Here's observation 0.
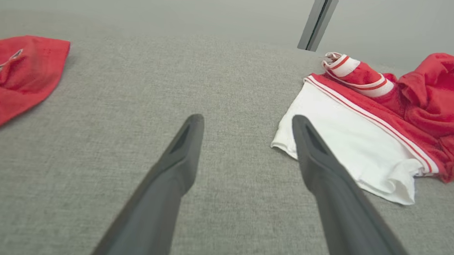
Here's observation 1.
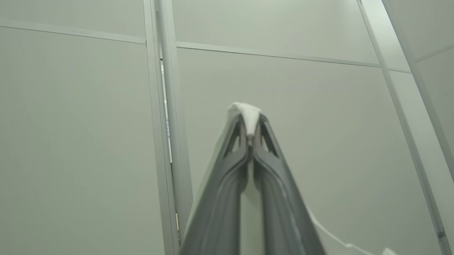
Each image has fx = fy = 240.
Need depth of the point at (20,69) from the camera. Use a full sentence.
From the lens, the point at (20,69) is about 44.8 centimeters away.
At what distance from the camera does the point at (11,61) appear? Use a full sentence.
The distance from the camera to the point at (11,61) comes out to 44.4 centimeters.
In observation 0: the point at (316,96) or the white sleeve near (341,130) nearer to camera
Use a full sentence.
Between the point at (316,96) and the white sleeve near (341,130), the one more in the foreground is the white sleeve near (341,130).
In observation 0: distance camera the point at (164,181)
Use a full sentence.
The distance from the camera to the point at (164,181) comes out to 7.8 centimeters.
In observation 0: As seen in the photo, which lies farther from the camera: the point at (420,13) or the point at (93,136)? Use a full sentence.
Of the point at (420,13) and the point at (93,136), the one farther from the camera is the point at (420,13).
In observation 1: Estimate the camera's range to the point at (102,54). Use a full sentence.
The distance from the camera to the point at (102,54) comes out to 50.1 centimeters.
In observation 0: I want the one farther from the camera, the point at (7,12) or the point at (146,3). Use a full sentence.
As for the point at (7,12) and the point at (146,3), the farther away is the point at (146,3).
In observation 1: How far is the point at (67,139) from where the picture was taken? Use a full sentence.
The point at (67,139) lies at roughly 45.9 centimeters from the camera.
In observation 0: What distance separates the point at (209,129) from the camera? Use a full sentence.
The distance between the lens and the point at (209,129) is 20.7 centimeters.
